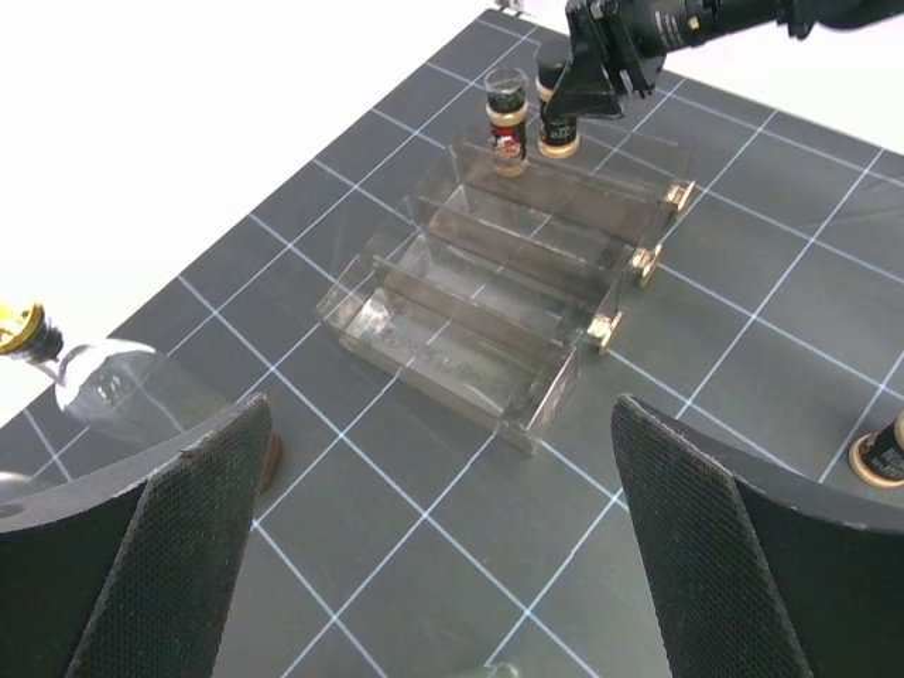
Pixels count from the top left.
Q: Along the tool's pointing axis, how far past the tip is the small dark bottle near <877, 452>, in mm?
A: 105 millimeters more.
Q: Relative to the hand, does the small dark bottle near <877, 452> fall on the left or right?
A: Pretty sure it's right.
